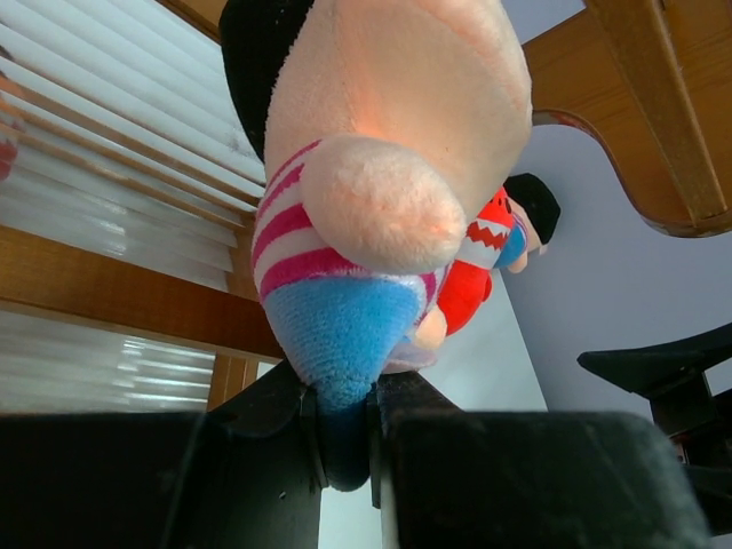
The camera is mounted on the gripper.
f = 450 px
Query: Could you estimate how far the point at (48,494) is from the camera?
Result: The depth is 30 millimetres.
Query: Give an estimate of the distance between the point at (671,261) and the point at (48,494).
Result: Approximately 705 millimetres.
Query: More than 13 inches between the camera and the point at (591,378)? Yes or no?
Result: yes
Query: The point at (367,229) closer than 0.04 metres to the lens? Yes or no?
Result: no
